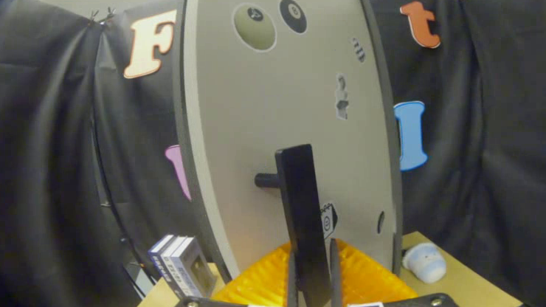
| measured depth of the spot at [474, 184] (centimetres) | 72.4 |
| distance from camera to the desk at pixel [474, 293] (centimetres) | 33.2 |
| further back: the spot at [155, 74] or the spot at [347, 285] | spot at [155, 74] |
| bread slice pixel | no bread slice visible |
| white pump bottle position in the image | can't see any white pump bottle |
